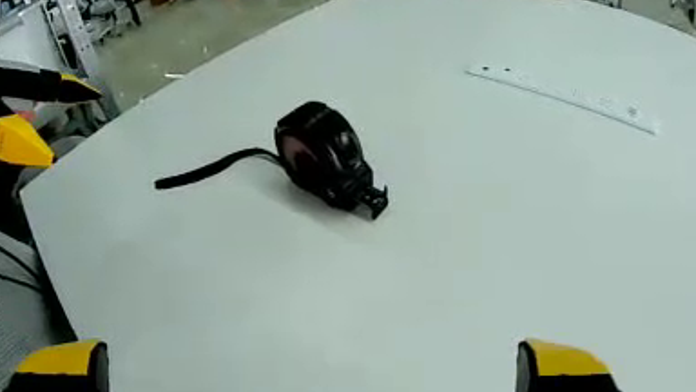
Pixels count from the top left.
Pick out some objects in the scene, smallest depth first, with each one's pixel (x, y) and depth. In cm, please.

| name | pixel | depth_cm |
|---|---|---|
| black tape measure | [318, 147] | 32.3 |
| white ruler | [611, 107] | 40.4 |

